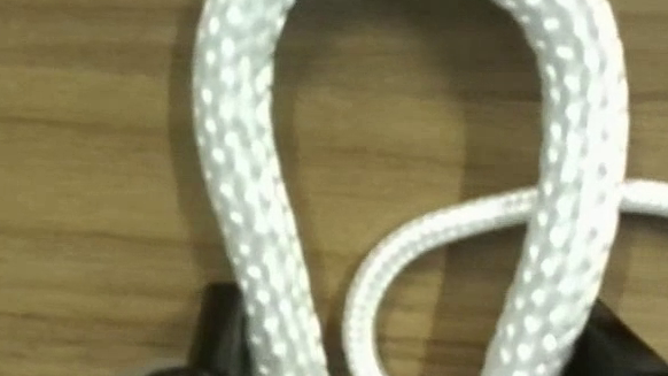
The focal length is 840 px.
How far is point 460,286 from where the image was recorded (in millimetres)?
169

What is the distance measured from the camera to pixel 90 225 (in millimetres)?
157

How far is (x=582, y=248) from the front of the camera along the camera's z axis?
149 mm

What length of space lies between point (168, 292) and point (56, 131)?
0.04 m

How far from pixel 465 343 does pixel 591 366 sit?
0.03 meters

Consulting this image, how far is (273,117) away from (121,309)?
0.05 meters

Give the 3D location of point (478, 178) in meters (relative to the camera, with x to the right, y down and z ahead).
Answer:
(0.027, -0.002, 0.165)

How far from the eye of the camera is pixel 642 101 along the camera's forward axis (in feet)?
0.54

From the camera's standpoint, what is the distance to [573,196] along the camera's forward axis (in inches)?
5.83

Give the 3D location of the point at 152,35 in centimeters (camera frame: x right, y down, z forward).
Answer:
(-3.3, -2.8, 15.2)

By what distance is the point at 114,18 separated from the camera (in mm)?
150

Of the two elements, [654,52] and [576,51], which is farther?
[654,52]

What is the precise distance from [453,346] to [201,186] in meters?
0.06

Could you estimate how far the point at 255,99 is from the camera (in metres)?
0.14

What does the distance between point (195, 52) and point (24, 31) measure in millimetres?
33

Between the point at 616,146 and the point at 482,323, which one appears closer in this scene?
the point at 616,146

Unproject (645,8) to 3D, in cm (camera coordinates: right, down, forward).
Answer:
(5.6, -3.3, 16.2)

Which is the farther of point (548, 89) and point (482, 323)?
point (482, 323)

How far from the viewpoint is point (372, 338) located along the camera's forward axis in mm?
165

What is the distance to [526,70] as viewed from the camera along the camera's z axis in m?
0.16

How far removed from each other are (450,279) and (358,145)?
0.03 metres
